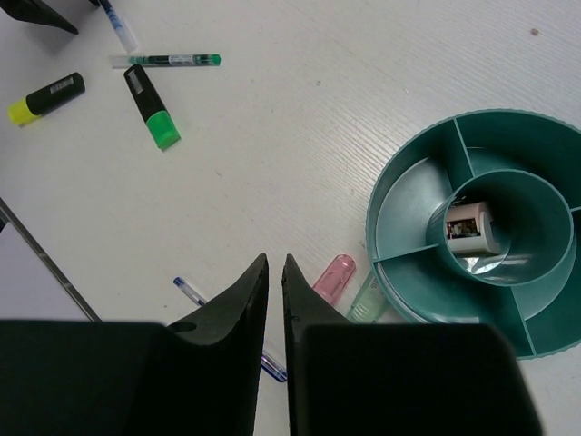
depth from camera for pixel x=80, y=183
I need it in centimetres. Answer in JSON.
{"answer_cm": 41.5}

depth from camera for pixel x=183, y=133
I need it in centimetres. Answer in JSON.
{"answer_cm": 38.3}

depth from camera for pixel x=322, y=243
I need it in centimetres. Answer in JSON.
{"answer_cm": 33.1}

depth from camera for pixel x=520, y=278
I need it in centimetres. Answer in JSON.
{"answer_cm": 19.4}

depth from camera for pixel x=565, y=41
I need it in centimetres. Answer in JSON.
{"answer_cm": 29.2}

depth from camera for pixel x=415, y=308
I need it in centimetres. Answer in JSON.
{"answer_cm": 27.7}

